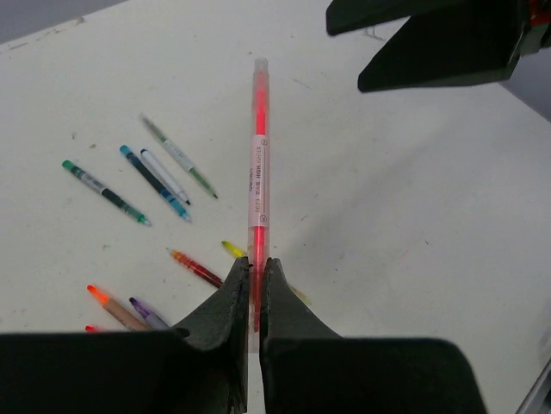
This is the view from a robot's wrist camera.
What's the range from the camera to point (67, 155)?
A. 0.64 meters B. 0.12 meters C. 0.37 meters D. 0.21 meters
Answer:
C. 0.37 meters
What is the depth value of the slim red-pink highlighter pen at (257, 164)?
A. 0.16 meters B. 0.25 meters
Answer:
A. 0.16 meters
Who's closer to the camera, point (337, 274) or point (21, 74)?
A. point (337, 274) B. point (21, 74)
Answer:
A. point (337, 274)
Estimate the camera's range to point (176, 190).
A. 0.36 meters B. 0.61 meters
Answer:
A. 0.36 meters
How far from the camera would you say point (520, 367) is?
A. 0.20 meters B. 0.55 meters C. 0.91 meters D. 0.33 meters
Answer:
D. 0.33 meters
